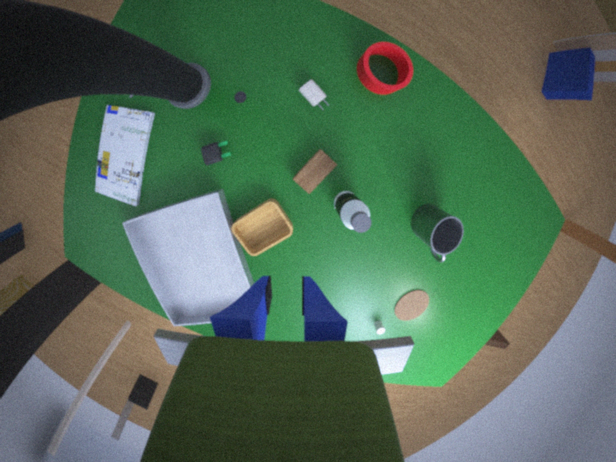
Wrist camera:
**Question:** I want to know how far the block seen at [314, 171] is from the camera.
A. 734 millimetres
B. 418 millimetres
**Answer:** B.

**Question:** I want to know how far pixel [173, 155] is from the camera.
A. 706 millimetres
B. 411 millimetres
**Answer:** B.

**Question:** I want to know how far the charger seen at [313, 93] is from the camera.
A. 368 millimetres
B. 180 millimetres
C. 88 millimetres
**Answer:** A.

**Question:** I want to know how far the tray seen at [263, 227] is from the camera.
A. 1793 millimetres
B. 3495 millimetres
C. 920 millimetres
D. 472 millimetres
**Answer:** D.

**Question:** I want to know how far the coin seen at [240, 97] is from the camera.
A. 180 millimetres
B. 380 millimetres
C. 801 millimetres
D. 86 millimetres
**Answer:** B.

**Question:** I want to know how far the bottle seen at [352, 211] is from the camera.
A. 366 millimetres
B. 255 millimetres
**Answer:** A.

